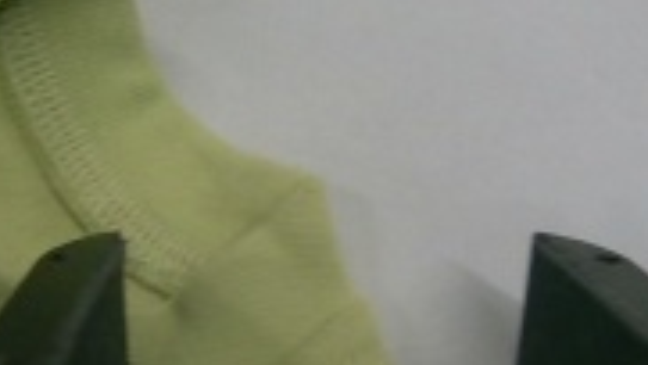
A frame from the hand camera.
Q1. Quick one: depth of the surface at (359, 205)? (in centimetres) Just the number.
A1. 12.2

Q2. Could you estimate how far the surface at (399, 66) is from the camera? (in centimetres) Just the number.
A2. 13.5

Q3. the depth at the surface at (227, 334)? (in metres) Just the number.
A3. 0.105

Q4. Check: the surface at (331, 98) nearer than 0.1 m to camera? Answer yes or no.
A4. no

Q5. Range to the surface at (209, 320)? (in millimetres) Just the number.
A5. 103

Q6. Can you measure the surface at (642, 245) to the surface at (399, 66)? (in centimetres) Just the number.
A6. 4.8

